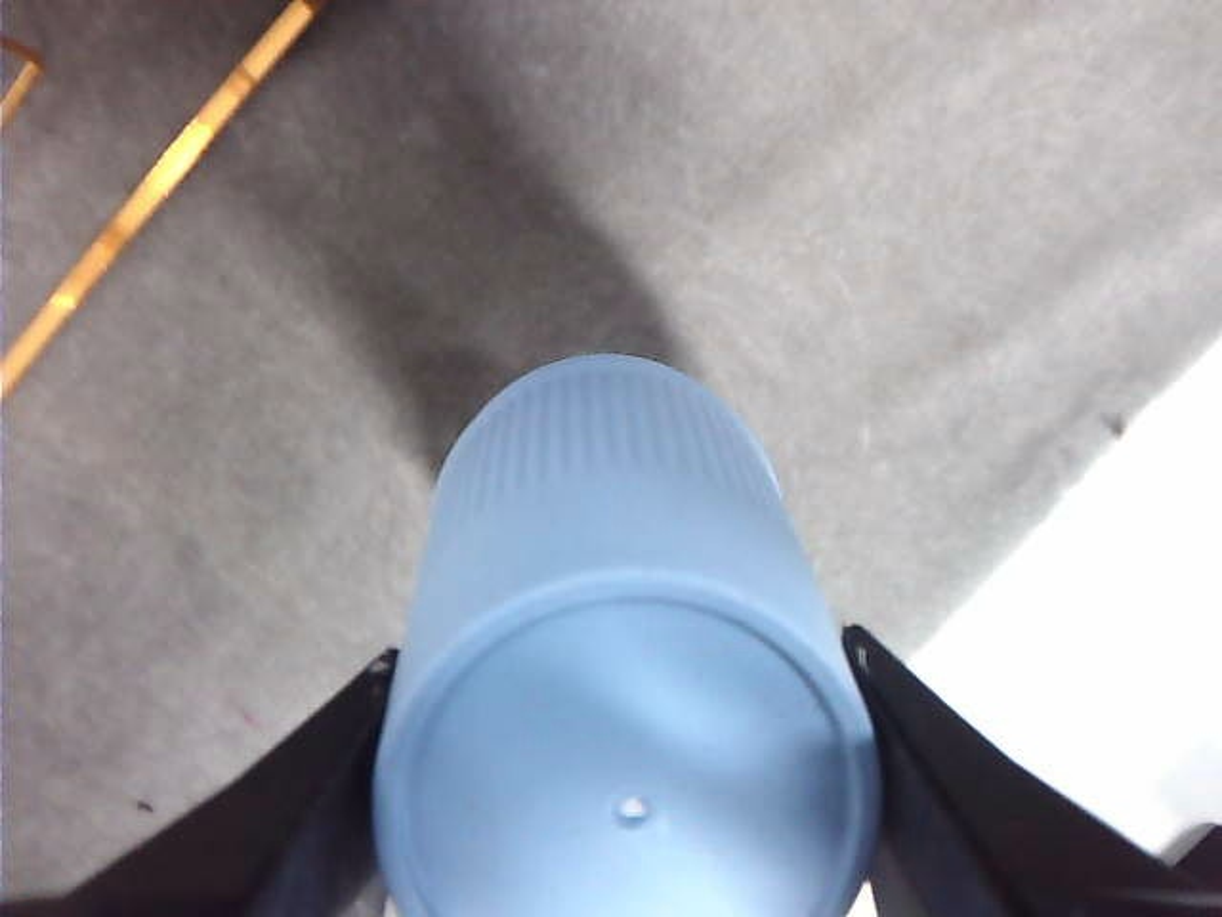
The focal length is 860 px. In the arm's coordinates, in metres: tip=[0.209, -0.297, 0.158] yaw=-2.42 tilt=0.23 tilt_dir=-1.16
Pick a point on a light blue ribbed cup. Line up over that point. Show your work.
Light blue ribbed cup: at (625, 734)
Going straight down, the gripper lands at: (632, 667)
Gap right in the image: about -0.003 m
Gap up in the image: about 0.007 m (as if seen from straight overhead; perspective puts the point's pixel below the landing spot)
Image right, in the arm's axes = (cos(yaw), sin(yaw)) = (cos(-2.42), sin(-2.42)) = (-0.751, -0.661)
Image up, in the arm's axes = (-sin(yaw), cos(yaw)) = (0.661, -0.751)
Move = gap right * image right + gap up * image up = -0.003 * (-0.751, -0.661) + 0.007 * (0.661, -0.751) = (0.007, -0.003) m
Target = tip + move = (0.209, -0.297) + (0.007, -0.003) = (0.216, -0.300) m
Distance to move = sqrt(0.007^2 + (-0.003)^2) = 0.008 m
Lined up before moving (within 0.02 m)? 0.008 < 0.02, so yes
